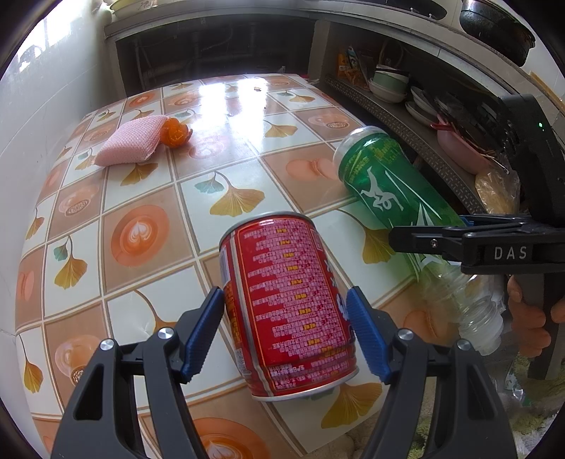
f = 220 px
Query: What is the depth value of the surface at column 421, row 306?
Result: 15.3 cm
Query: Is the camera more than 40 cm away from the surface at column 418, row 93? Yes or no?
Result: yes
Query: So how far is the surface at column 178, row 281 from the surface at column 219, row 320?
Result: 6.6 cm
